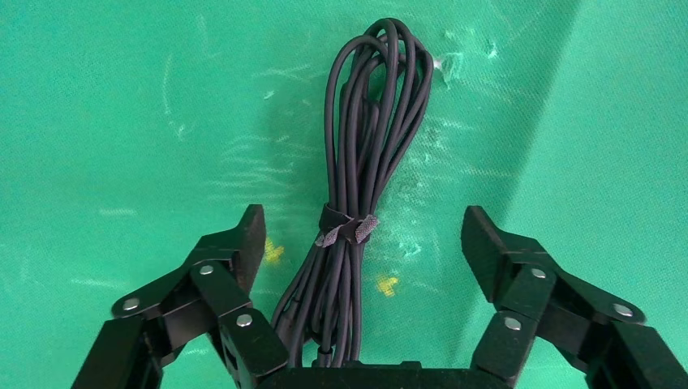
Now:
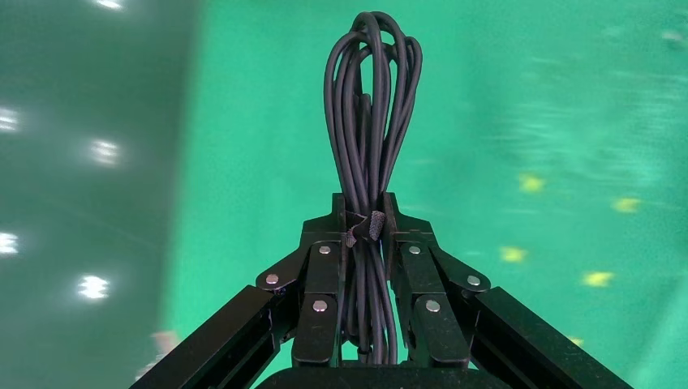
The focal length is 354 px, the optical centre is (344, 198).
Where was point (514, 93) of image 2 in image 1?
[243, 116]
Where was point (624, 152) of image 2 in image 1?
[385, 216]
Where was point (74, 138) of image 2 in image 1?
out of view
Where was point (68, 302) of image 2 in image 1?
out of view
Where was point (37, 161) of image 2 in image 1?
out of view
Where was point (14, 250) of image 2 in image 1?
out of view
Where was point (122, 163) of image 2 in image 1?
out of view
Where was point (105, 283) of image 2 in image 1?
out of view
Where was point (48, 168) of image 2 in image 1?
out of view
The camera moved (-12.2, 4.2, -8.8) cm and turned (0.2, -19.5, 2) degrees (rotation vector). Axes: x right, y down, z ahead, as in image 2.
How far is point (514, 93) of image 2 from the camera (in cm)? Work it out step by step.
Match in image 1: (243, 116)
Lens distortion: small
With the camera's turn undone = (243, 116) rotated by (-0.2, 19.5, -2) degrees = (363, 122)
Disparity in x = 363 - 514 = -151 px
Pixels from centre = 363 - 344 = 19 px
Depth = (focal length · move right - pixels from centre · move ahead) / disparity = (354 · (-12.2) - 19 · (-8.8)) / (-151) = (-4318.8 - (-167.2)) / (-151) = -4151.6 / (-151) = 27.5 cm
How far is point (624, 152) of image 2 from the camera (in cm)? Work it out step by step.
Match in image 1: (385, 216)
Lens distortion: small
With the camera's turn undone = (385, 216) rotated by (-0.2, 19.5, -2) degrees = (518, 215)
Disparity in x = 518 - 624 = -106 px
Pixels from centre = 518 - 344 = 174 px
Depth = (focal length · move right - pixels from centre · move ahead) / disparity = (354 · (-12.2) - 174 · (-8.8)) / (-106) = (-4318.8 - (-1531.2)) / (-106) = -2787.6 / (-106) = 26.3 cm
